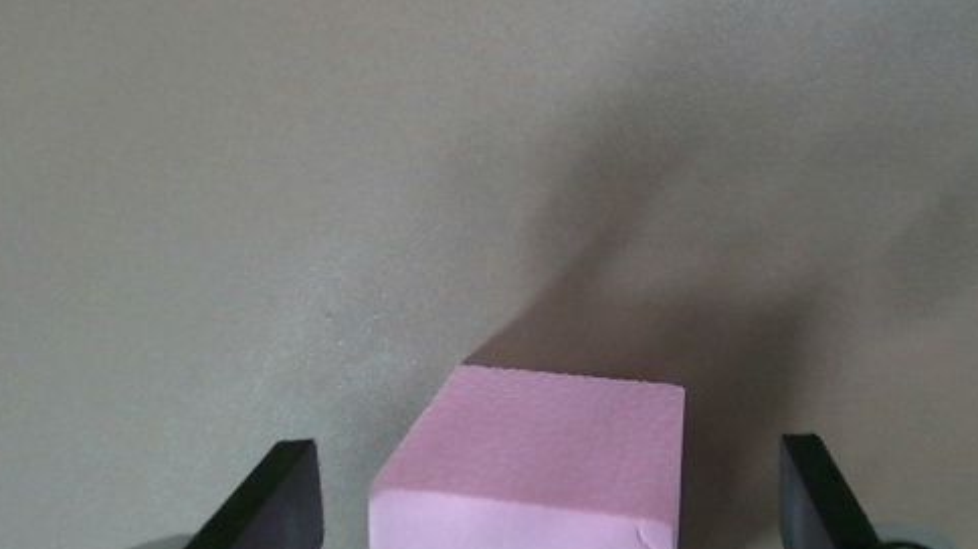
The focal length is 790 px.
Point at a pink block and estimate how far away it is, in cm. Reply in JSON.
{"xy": [526, 501], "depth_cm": 13.3}
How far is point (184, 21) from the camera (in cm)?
19.6
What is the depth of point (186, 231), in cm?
20.6
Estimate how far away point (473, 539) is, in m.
0.135
